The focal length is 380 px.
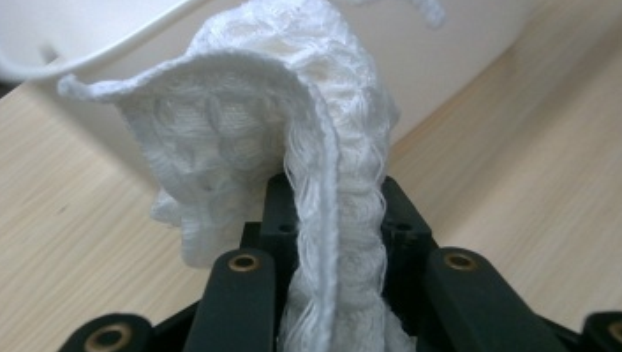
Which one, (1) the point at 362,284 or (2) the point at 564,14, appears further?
(2) the point at 564,14

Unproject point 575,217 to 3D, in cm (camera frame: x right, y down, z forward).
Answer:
(13.1, 2.1, 19.3)

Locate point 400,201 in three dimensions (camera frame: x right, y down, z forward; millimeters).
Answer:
(21, 6, 93)

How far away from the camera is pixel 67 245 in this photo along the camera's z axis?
25.7 cm

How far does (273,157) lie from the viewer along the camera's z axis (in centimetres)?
9.6

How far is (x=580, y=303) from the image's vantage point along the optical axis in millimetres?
173

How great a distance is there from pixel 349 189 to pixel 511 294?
0.033 metres

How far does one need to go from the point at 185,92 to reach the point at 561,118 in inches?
8.76

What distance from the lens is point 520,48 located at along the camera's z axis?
0.848 feet

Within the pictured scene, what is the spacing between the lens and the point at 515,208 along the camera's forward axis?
0.663ft

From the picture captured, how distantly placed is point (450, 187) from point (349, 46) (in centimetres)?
15.1

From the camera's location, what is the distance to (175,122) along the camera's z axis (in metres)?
0.088

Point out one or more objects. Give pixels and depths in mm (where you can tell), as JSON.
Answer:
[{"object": "white knitted cloth", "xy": [277, 139], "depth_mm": 92}, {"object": "bin", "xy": [101, 16]}]

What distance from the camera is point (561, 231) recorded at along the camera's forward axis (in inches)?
7.53

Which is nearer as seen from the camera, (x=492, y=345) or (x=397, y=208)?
(x=492, y=345)

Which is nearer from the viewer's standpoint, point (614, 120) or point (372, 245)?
point (372, 245)

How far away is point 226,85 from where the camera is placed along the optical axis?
3.29 inches

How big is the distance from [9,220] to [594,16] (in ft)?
1.457
